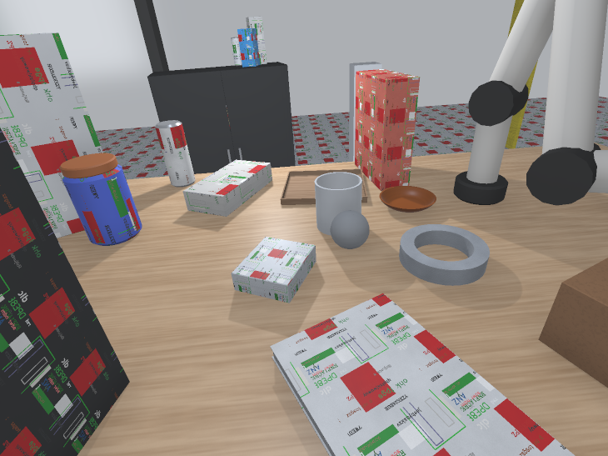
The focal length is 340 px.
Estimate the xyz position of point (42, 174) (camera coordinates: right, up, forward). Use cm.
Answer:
(-41.1, 8.4, 54.2)

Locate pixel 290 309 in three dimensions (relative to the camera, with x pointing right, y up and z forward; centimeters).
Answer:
(-1.6, -9.6, 40.0)

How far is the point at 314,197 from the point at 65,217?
0.433 metres

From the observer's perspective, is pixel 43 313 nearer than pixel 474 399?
Yes

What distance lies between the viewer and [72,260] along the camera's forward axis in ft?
1.719

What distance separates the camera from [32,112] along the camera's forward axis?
19.96 inches

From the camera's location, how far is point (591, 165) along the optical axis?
0.378m

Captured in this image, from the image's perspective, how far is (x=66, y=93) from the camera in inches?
20.45

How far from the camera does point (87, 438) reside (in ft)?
0.925

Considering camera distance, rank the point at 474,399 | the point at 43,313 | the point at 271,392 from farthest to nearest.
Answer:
the point at 271,392 > the point at 474,399 > the point at 43,313

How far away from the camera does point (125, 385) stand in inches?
12.70

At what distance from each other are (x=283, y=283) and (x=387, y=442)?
0.645 feet

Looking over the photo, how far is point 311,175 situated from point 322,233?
0.247 meters

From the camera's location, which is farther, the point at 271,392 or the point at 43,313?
the point at 271,392

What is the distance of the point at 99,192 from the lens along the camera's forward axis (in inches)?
20.02

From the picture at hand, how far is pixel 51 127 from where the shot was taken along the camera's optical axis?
0.526 meters

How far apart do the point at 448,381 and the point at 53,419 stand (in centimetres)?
31.0

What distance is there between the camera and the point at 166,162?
2.386ft

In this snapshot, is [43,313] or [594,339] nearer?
[43,313]

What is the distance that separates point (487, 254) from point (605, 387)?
0.575ft

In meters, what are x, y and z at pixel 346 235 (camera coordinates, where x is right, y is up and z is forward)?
(0.059, -0.010, 0.469)

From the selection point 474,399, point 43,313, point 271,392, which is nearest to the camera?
point 43,313

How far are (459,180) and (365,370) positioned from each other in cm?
43.8
